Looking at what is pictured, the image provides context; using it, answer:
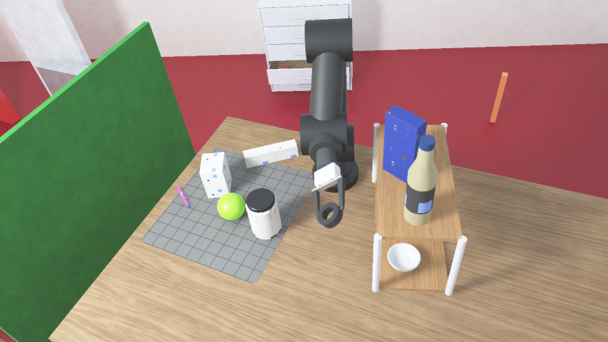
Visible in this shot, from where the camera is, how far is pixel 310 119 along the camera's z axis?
1.19 metres

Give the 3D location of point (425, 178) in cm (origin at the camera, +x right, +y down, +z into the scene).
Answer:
(24.4, 1.6, 93.1)

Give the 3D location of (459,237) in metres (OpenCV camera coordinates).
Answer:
(0.335, 0.144, 1.004)

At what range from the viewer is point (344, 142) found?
46.45 inches

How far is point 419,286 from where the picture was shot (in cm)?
117.1

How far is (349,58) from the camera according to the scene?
1.19 m

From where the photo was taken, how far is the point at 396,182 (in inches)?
44.45

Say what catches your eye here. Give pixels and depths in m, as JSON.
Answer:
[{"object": "box", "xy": [215, 174], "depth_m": 1.380}, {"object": "bowl", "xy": [404, 257], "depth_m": 1.229}, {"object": "jar", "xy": [263, 213], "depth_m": 1.240}]

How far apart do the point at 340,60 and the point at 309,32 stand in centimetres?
10.7

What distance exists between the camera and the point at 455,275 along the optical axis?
108.9 cm

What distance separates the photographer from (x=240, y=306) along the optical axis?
46.74 inches

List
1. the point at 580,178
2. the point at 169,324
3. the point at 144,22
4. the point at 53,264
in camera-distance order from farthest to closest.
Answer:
1. the point at 580,178
2. the point at 144,22
3. the point at 53,264
4. the point at 169,324

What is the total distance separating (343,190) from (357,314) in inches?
12.62

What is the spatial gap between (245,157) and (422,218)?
67.5cm

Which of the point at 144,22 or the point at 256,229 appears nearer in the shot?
the point at 256,229

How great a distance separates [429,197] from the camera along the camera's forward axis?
0.97m

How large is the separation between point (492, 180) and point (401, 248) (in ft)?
1.31

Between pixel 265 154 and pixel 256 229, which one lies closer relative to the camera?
pixel 256 229
